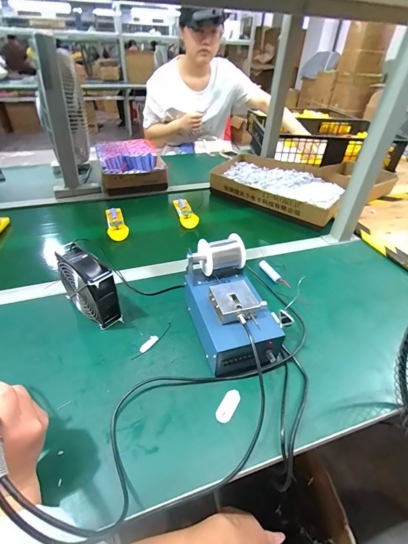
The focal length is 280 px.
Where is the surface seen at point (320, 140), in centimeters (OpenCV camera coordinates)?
(45.1, -50.8, 108.5)

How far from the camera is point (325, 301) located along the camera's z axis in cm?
59.4

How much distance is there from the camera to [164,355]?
0.47 meters

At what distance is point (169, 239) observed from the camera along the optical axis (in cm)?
81.0

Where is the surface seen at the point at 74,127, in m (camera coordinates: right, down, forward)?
(-0.373, -0.414, 0.808)

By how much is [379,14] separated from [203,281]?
948 millimetres

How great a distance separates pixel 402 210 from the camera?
0.90 metres

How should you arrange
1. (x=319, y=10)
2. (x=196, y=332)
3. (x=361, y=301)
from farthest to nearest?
(x=319, y=10) → (x=361, y=301) → (x=196, y=332)

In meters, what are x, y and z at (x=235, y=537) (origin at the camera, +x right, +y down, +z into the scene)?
(0.039, 0.330, 0.350)

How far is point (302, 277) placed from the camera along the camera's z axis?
63.8 centimetres

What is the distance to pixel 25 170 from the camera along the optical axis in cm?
104.8

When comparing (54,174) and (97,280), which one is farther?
(54,174)

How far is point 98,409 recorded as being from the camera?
0.40 m

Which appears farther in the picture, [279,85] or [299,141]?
[299,141]

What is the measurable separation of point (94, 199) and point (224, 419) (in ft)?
2.56

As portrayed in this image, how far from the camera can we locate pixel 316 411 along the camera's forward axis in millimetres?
408

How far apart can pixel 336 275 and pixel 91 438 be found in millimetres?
569

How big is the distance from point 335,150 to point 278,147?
8.80 inches

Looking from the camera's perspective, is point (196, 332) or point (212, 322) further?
point (196, 332)

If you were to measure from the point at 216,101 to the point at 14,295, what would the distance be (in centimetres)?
116.5

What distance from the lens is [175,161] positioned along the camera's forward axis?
130.9cm

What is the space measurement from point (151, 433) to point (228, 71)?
4.527ft

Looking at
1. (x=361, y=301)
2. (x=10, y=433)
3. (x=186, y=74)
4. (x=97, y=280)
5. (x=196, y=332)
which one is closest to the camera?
(x=10, y=433)
